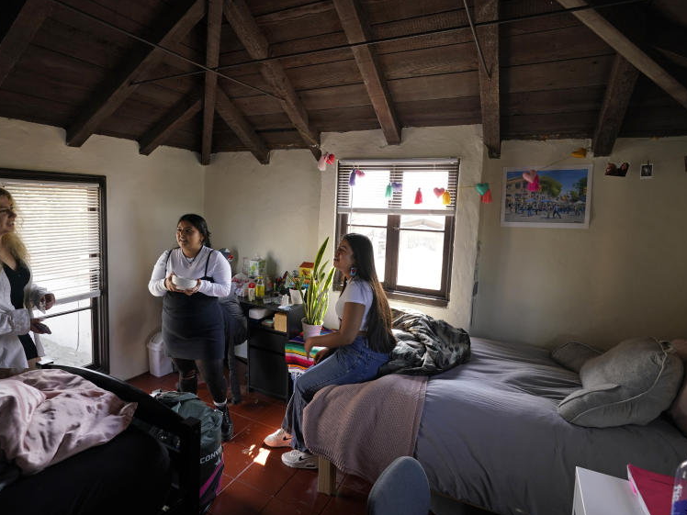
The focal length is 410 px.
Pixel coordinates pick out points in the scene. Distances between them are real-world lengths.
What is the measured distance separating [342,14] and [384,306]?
1.72 meters

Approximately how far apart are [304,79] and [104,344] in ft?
9.34

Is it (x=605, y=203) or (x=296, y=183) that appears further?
(x=296, y=183)

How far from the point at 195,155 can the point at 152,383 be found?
2.33 m

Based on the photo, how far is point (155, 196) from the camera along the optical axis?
3868 millimetres

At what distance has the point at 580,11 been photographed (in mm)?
1923

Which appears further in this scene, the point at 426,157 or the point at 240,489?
the point at 426,157

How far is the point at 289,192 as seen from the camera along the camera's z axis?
4001 mm

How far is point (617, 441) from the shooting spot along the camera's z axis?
6.47 feet

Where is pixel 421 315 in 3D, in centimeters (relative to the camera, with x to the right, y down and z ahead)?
(56, 43, 312)

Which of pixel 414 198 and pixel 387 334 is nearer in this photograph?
pixel 387 334

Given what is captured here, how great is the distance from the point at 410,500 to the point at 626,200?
262cm

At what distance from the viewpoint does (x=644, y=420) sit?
79.4 inches

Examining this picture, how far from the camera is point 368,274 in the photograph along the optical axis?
2.53 metres

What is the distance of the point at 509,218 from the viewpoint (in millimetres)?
3285

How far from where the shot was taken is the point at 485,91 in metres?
2.64

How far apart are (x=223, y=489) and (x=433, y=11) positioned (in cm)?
306

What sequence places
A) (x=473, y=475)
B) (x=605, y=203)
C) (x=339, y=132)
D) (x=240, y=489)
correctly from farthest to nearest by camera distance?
(x=339, y=132) → (x=605, y=203) → (x=240, y=489) → (x=473, y=475)

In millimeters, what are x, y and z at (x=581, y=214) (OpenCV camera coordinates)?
(1684, -312, 3087)

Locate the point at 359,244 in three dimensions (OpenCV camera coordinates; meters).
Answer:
(0.09, -0.08, 2.56)

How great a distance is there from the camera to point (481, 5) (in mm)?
2097

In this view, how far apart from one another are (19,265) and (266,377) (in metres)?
2.14

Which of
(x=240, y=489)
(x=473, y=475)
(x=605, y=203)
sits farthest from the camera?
(x=605, y=203)
